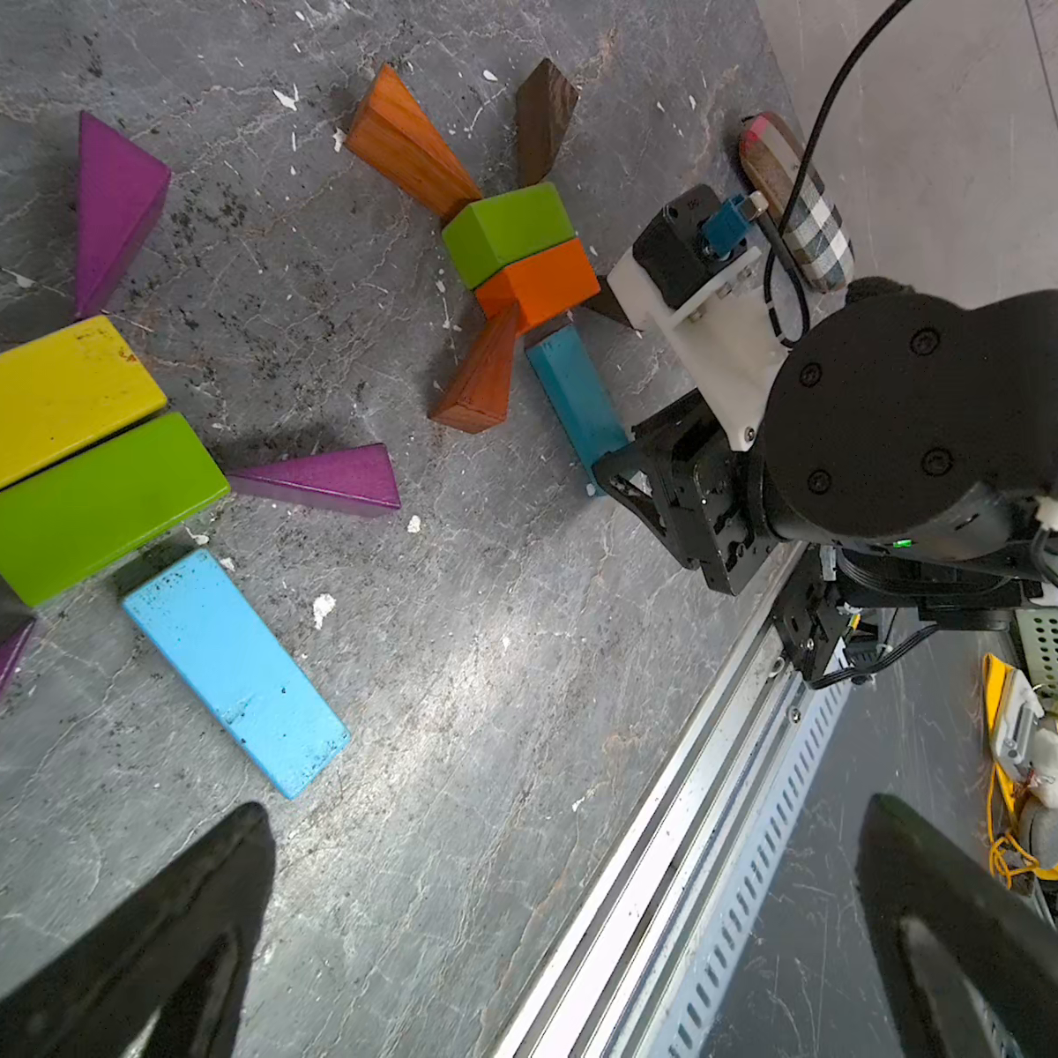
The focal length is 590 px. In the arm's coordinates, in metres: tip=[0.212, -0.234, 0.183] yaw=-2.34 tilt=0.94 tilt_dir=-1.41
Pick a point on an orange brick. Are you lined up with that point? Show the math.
Orange brick: pixel (547, 280)
Going straight down, the gripper lands at: (296, 741)
Offset right in the image ≈ 0.096 m
Offset up in the image ≈ 0.201 m
Image right, in the arm's axes = (cos(yaw), sin(yaw)) = (cos(-2.34), sin(-2.34)) = (-0.696, -0.718)
Image up, in the arm's axes = (-sin(yaw), cos(yaw)) = (0.718, -0.696)
Move = offset right · image right + offset up · image up = 0.096 · (-0.696, -0.718) + 0.201 · (0.718, -0.696) = (0.078, -0.209) m
Goal = tip + move = (0.212, -0.234) + (0.078, -0.209) = (0.290, -0.443) m
Length of the move = √(0.078² + (-0.209)²) = 0.223 m
Lined up (within 0.02 m)? 0.223 ≥ 0.02, so no
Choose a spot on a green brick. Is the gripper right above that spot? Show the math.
Green brick: pixel (113, 497)
Going straight down, the gripper lands at: (296, 741)
Offset right in the image ≈ -0.063 m
Offset up in the image ≈ 0.071 m
Image right, in the arm's axes = (cos(yaw), sin(yaw)) = (cos(-2.34), sin(-2.34)) = (-0.696, -0.718)
Image up, in the arm's axes = (-sin(yaw), cos(yaw)) = (0.718, -0.696)
Move = offset right · image right + offset up · image up = -0.063 · (-0.696, -0.718) + 0.071 · (0.718, -0.696) = (0.095, -0.004) m
Goal = tip + move = (0.212, -0.234) + (0.095, -0.004) = (0.307, -0.238) m
Length of the move = √(0.095² + (-0.004)²) = 0.095 m
Lined up (within 0.02 m)? 0.095 ≥ 0.02, so no
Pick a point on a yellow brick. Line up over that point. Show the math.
Yellow brick: pixel (13, 413)
Going straight down, the gripper lands at: (296, 741)
Offset right in the image ≈ -0.088 m
Offset up in the image ≈ 0.089 m
Image right, in the arm's axes = (cos(yaw), sin(yaw)) = (cos(-2.34), sin(-2.34)) = (-0.696, -0.718)
Image up, in the arm's axes = (-sin(yaw), cos(yaw)) = (0.718, -0.696)
Move = offset right · image right + offset up · image up = -0.088 · (-0.696, -0.718) + 0.089 · (0.718, -0.696) = (0.125, 0.001) m
Goal = tip + move = (0.212, -0.234) + (0.125, 0.001) = (0.337, -0.233) m
Length of the move = √(0.125² + 0.001²) = 0.125 m
Lined up before moving (within 0.02 m)? 0.125 ≥ 0.02, so no
